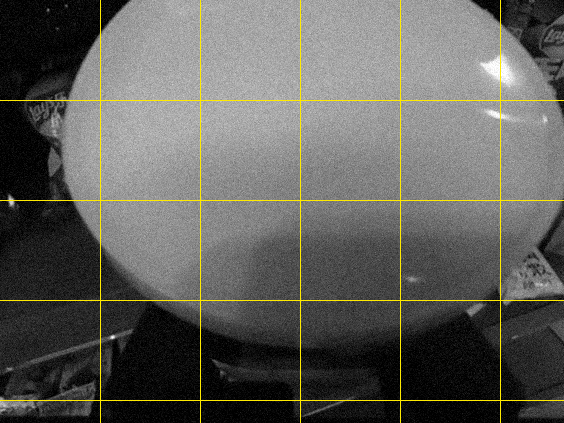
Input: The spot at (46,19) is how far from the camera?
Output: 18.6 inches
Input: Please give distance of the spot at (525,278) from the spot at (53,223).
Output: 34.5 inches
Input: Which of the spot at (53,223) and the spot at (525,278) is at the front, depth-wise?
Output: The spot at (53,223)
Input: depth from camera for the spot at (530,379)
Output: 41.0 inches
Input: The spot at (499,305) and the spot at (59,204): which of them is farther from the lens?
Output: The spot at (499,305)
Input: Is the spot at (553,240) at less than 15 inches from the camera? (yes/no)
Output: No
